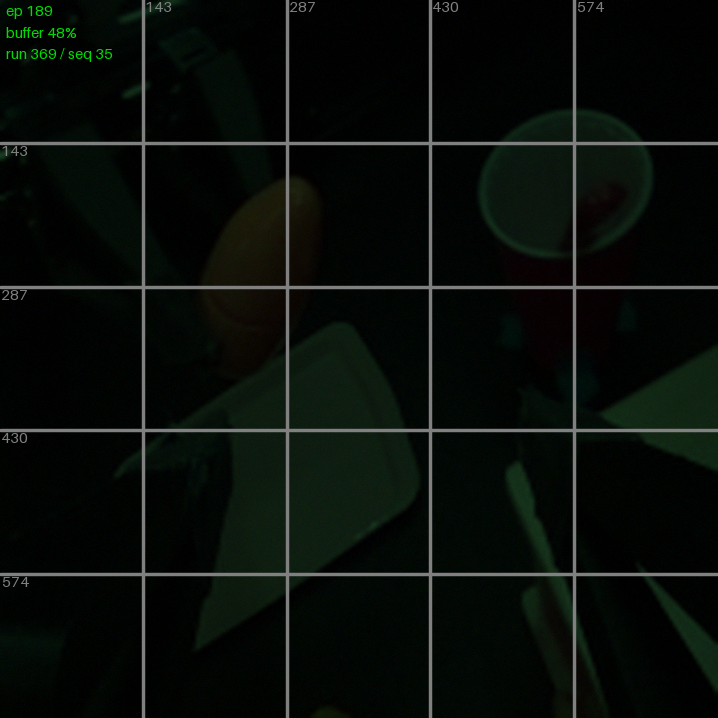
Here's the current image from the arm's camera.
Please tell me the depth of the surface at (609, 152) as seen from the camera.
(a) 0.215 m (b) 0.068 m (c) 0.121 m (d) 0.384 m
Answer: d
